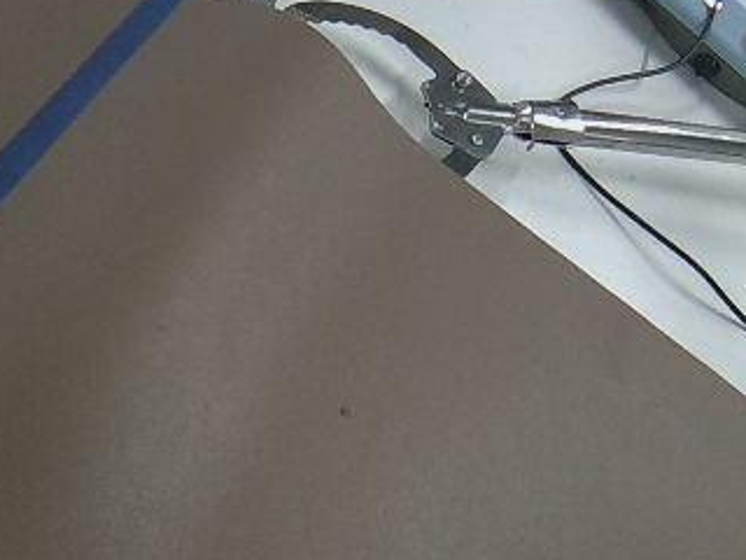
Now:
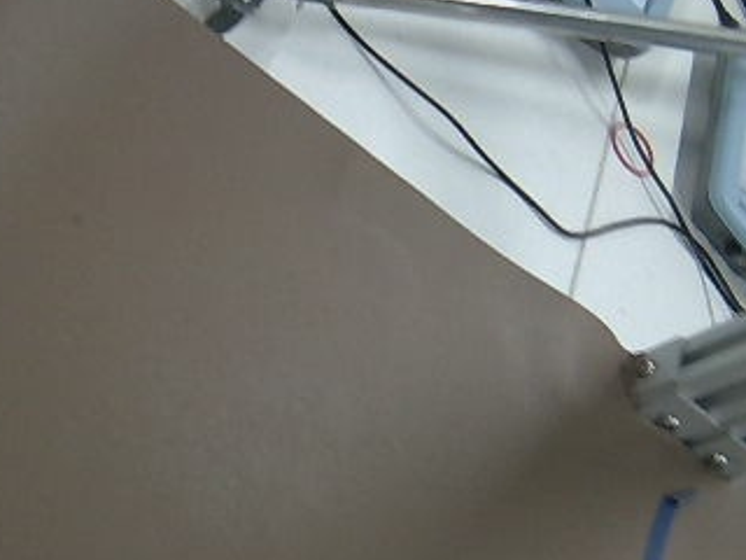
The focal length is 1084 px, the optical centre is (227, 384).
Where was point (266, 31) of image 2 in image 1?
[496, 174]
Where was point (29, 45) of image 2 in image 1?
[288, 212]
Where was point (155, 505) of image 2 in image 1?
out of view
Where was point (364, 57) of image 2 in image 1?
[597, 199]
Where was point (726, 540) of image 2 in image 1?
out of view
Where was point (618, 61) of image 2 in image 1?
out of view
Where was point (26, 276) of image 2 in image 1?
[292, 479]
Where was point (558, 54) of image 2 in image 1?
out of view
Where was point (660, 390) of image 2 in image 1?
out of view
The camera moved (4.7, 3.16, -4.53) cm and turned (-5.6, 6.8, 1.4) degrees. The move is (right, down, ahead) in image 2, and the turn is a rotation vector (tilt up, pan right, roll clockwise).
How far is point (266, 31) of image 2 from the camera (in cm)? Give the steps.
Match in image 1: (496, 174)
Lens distortion: small
Corrected for the turn = (496, 174) rotated by (5.6, -6.8, -1.4) degrees = (361, 62)
Shift in x = 361 - 266 = 95 px
Pixels from centre = 361 - 227 = 134 px
Depth = (focal length * move right - pixels from centre * move ahead) / shift = (1084 * 4.7 - 134 * (-4.53)) / 95 = (5094.8 - (-607.02)) / 95 = 5701.82 / 95 = 60.0 cm
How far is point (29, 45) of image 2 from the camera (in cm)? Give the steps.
Match in image 1: (288, 212)
Lens distortion: small
Corrected for the turn = (288, 212) rotated by (5.6, -6.8, -1.4) degrees = (153, 101)
Shift in x = 153 - 29 = 124 px
Pixels from centre = 153 - 227 = -74 px
Depth = (focal length * move right - pixels from centre * move ahead) / shift = (1084 * 4.7 - (-74) * (-4.53)) / 124 = (5094.8 - 335.22) / 124 = 4759.58 / 124 = 38.4 cm
